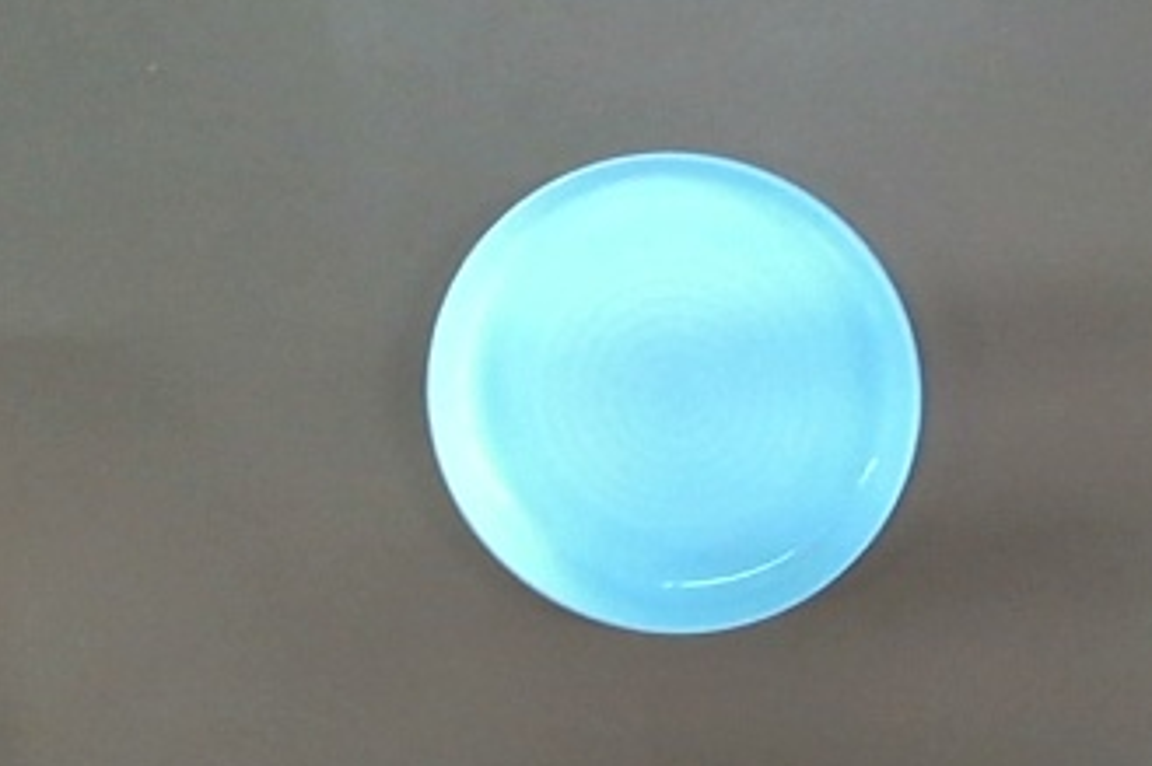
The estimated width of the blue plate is 7.2 inches.
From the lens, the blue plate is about 20.3 inches away.
